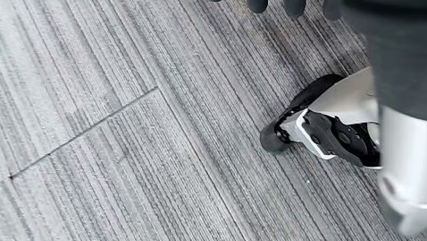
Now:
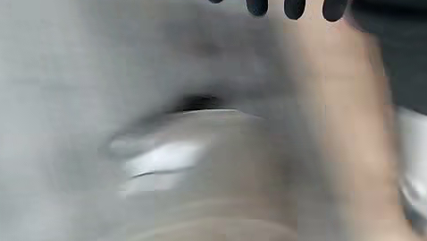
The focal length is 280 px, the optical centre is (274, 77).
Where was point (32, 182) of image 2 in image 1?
[189, 183]
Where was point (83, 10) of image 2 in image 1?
[200, 8]
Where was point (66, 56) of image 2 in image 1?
[195, 57]
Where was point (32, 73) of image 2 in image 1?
[170, 79]
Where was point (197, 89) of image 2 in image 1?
[326, 66]
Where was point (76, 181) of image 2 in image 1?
[227, 179]
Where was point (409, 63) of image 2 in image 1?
on the gripper
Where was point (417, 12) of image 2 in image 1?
on the gripper
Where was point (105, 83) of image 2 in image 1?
[234, 77]
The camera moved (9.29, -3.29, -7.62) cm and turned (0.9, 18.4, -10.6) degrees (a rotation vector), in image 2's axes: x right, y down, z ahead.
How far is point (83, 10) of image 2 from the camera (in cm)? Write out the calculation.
Same point in image 1: (200, 8)
Lens distortion: small
With the camera's turn undone = (200, 8) rotated by (-0.9, -18.4, 10.6) degrees = (109, -20)
Parallax in y = -20 - 10 = -30 px
Pixels from centre = -20 - 77 = -97 px
Depth = (focal length × move down - pixels from centre × move ahead) / parallax = (280 × (-3.29) - (-97) × (-7.62)) / (-30) = (-921.2 - 739.14) / (-30) = -1660.34 / (-30) = 55.3 cm
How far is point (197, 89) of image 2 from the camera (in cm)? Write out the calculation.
Same point in image 1: (326, 66)
Lens distortion: small
With the camera's turn undone = (326, 66) rotated by (-0.9, -18.4, 10.6) degrees = (236, 72)
Parallax in x = 236 - 197 = 39 px
Pixels from centre = 236 - 274 = -38 px
Depth = (focal length × move right - pixels from centre × move ahead) / parallax = (280 × 9.29 - (-38) × (-7.62)) / 39 = (2601.2 - 289.56) / 39 = 2311.64 / 39 = 59.3 cm
